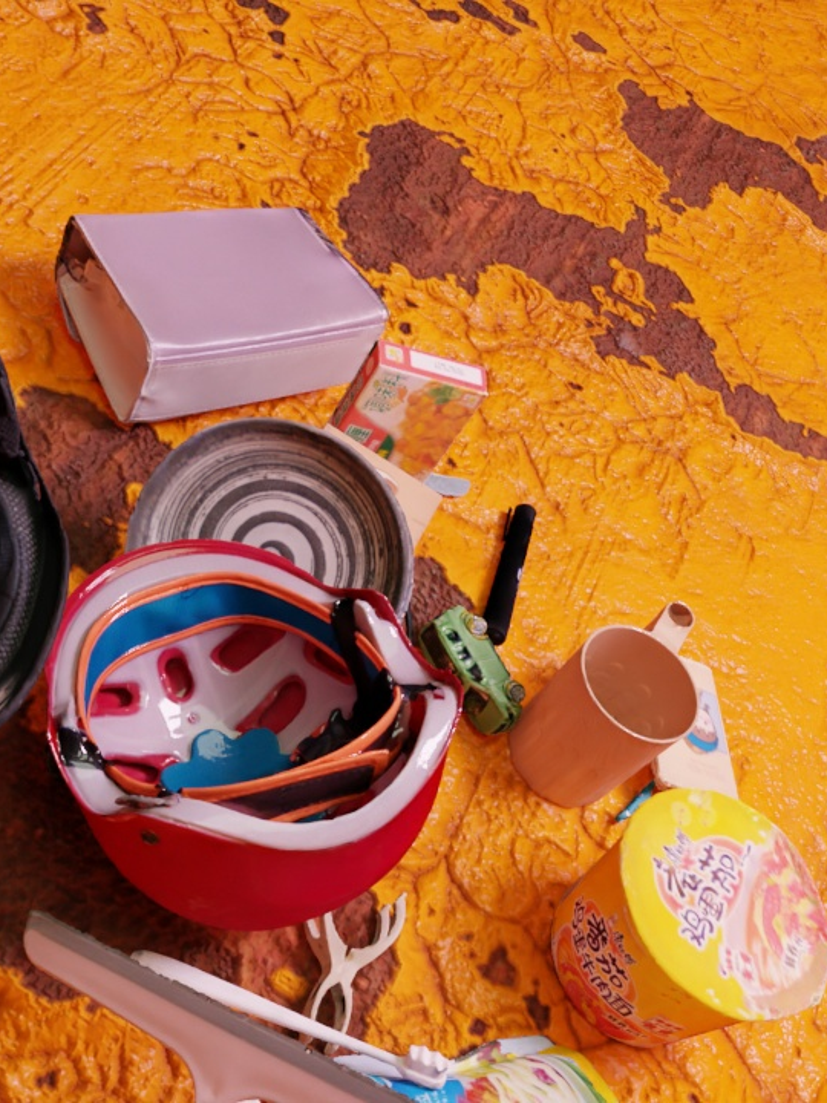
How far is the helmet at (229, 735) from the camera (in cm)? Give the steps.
Edges: (47, 727), (456, 727)
True size across the line of sight ≈ 22.8 cm
Apparent size = 456 − 47 = 409 px
Focal length ≈ 1410 px
Distance = focal length × true size ÷ apparent size = 1410 × 22.8 ÷ 409 = 78.6 cm
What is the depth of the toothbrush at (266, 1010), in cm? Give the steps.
Edges: (131, 958), (450, 1070)
True size across the line of sight ≈ 18.1 cm
Apparent size = √((450 − 131)² + (1070 − 958)²) = 338 px
Distance = focal length × true size ÷ apparent size = 1410 × 18.1 ÷ 338 = 75.5 cm
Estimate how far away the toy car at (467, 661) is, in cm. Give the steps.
Edges: (439, 614), (511, 727)
True size across the line of sight ≈ 8.9 cm
Apparent size = √((511 − 439)² + (727 − 614)²) = 134 px
Distance = focal length × true size ÷ apparent size = 1410 × 8.9 ÷ 134 = 93.6 cm
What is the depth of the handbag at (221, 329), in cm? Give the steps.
Edges: (65, 320), (386, 308)
True size across the line of sight ≈ 23.1 cm
Apparent size = √((386 − 65)² + (320 − 308)²) = 321 px
Distance = focal length × true size ÷ apparent size = 1410 × 23.1 ÷ 321 = 101.5 cm
